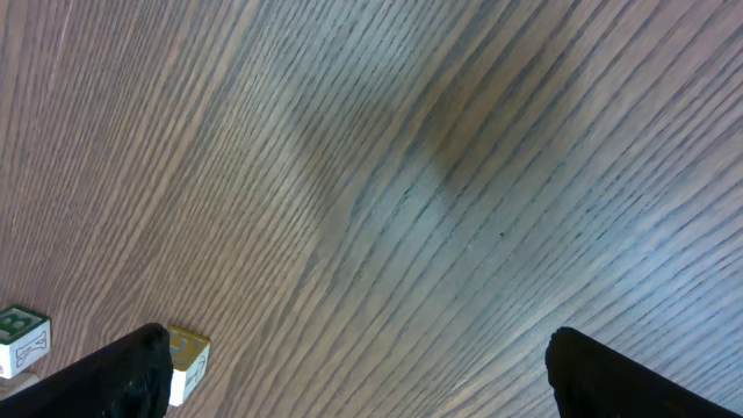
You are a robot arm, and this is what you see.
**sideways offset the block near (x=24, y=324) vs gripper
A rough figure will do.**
Left by 238 mm

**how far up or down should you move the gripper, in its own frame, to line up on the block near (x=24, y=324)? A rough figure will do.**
Down by 109 mm

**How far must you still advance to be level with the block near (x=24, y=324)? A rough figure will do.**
127 mm

